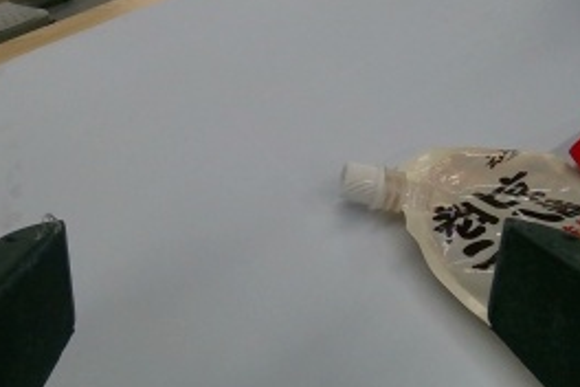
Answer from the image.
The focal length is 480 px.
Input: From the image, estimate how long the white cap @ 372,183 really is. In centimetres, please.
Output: That's around 2.7 cm.
